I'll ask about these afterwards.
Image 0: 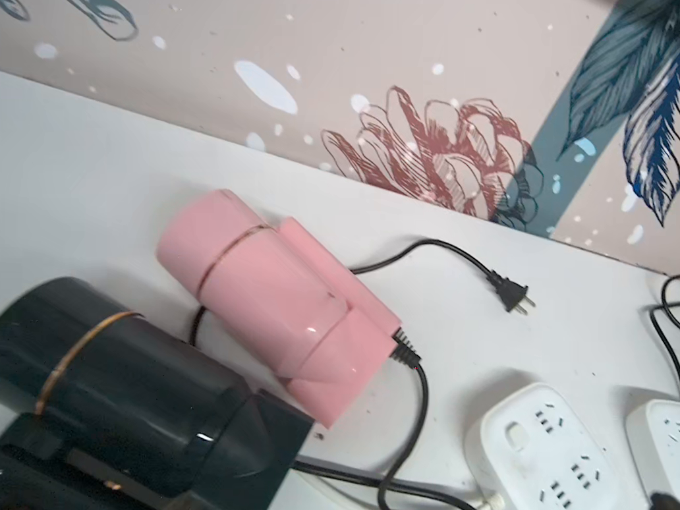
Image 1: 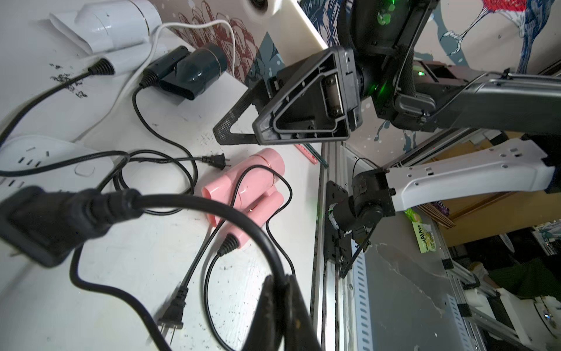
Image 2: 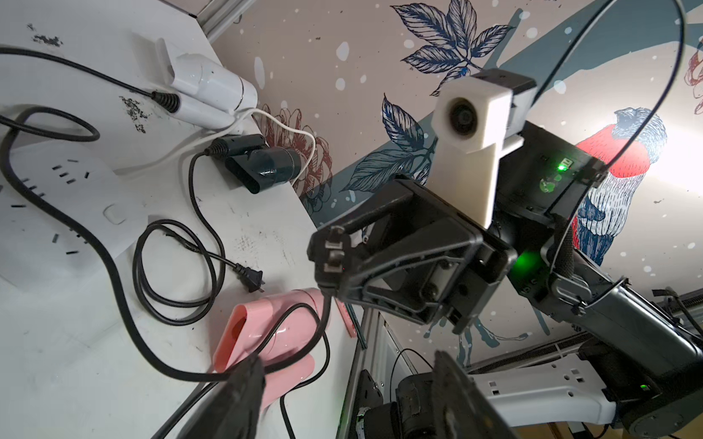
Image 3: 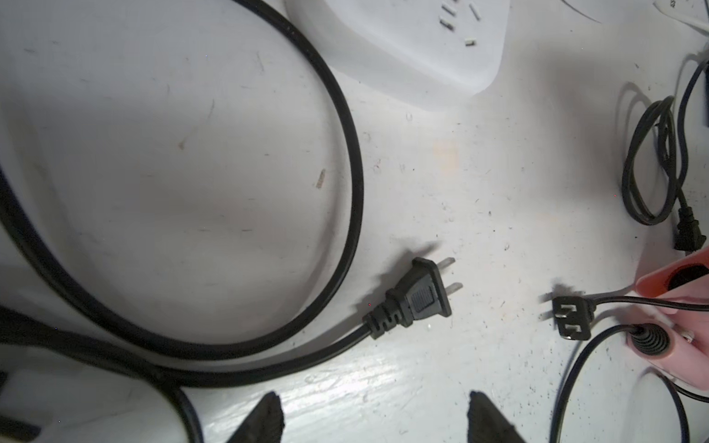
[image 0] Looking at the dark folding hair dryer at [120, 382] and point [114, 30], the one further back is point [114, 30].
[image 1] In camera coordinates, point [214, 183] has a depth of 284 mm.
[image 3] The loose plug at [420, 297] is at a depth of 140 mm.
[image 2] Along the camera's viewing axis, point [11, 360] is 182 mm out.
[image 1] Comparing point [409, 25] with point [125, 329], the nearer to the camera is point [409, 25].
